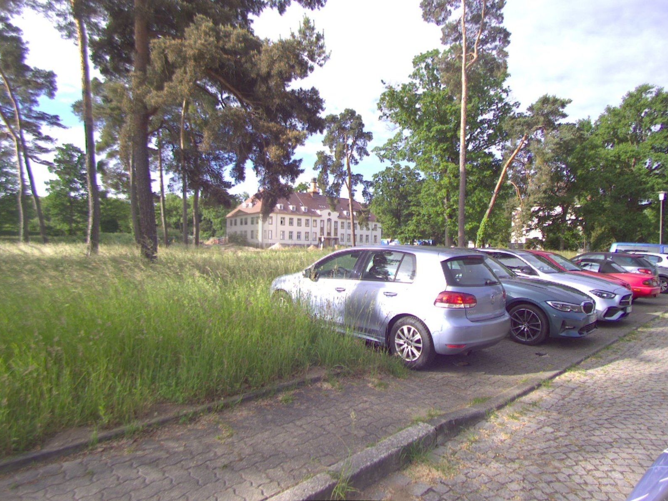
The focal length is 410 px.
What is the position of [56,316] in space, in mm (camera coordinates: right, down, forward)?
(-2573, 587, 3915)

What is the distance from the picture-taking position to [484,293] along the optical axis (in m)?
4.99

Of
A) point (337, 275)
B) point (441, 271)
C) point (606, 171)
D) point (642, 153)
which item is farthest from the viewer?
point (642, 153)

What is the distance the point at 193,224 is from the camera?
157 feet

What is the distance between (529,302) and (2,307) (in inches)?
259

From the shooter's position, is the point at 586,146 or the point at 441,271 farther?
the point at 586,146

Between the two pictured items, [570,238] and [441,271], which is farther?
[570,238]

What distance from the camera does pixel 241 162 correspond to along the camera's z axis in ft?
44.0

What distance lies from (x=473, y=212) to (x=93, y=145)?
46185 millimetres

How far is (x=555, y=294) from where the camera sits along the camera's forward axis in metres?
6.39

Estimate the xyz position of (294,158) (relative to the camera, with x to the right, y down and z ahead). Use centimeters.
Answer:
(-100, -224, 1042)

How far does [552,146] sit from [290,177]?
45090 millimetres

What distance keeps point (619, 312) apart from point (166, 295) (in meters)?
8.37

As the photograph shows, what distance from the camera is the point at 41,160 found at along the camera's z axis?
44.3m

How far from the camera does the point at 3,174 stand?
8143cm

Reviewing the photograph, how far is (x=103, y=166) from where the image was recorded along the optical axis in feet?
161

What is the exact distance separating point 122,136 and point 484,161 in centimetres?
5707

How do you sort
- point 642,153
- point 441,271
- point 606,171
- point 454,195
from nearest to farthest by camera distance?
point 441,271
point 454,195
point 606,171
point 642,153

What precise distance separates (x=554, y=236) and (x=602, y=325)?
6813cm

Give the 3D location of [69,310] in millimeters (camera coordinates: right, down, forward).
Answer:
(-2357, 513, 3769)

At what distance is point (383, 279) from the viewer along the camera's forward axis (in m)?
5.49

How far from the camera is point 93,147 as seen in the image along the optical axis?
4694cm

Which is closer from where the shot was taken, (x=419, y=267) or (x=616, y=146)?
(x=419, y=267)
